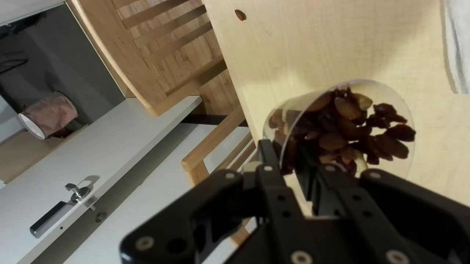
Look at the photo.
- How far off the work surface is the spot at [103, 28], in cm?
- 9.3 cm.
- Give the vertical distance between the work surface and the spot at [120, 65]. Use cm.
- 10.8 cm.
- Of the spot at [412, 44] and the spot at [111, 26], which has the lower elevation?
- The spot at [412, 44].
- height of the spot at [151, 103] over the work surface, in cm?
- 10.6 cm.
